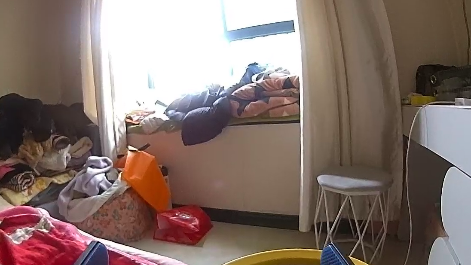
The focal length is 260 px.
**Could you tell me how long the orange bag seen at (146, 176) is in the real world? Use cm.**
Around 41.8cm.

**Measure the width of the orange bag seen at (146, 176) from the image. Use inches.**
Around 9.2in.

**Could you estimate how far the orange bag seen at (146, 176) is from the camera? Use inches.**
Around 65.7in.

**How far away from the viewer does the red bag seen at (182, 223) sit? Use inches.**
Around 63.3in.

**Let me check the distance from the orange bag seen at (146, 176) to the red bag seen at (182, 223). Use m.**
Around 0.385m.

